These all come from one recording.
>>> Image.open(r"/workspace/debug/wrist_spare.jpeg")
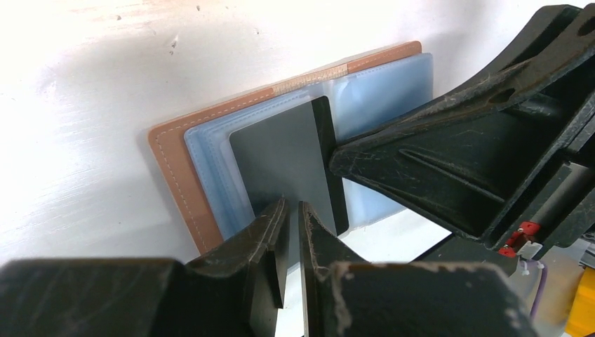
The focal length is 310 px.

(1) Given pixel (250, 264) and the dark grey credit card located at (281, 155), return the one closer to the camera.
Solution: pixel (250, 264)
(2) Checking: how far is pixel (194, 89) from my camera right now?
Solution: 125 millimeters
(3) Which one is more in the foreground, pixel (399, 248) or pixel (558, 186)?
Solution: pixel (558, 186)
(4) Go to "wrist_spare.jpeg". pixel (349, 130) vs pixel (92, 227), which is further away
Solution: pixel (349, 130)
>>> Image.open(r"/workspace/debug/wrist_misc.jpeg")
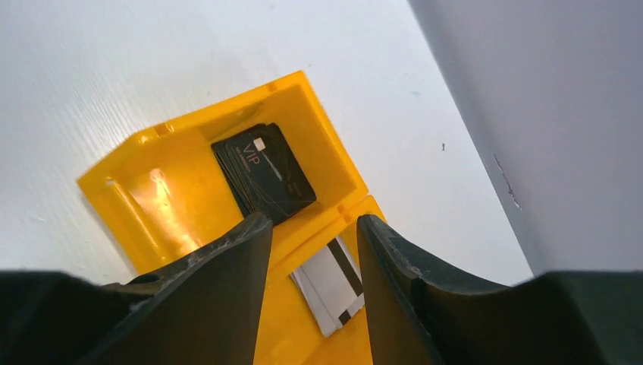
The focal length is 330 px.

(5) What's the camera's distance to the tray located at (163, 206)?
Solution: 269 millimeters
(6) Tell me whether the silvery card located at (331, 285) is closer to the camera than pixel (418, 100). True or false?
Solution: true
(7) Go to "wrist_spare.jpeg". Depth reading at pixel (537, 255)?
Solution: 133 millimeters
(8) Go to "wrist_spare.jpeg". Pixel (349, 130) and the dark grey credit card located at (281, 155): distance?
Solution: 51 millimeters
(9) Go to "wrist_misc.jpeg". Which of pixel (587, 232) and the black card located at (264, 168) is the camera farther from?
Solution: pixel (587, 232)
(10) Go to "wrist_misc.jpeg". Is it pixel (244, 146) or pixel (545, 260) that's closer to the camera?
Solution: pixel (244, 146)
